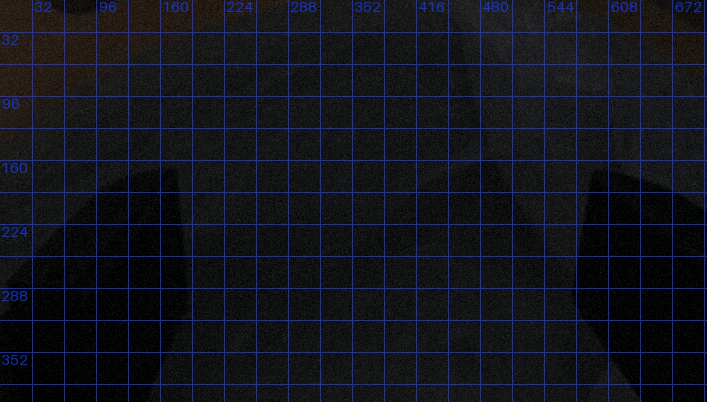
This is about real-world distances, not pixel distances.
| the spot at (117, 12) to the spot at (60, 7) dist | 3.5 cm |
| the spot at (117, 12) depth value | 38.5 cm |
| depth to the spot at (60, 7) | 38.3 cm |
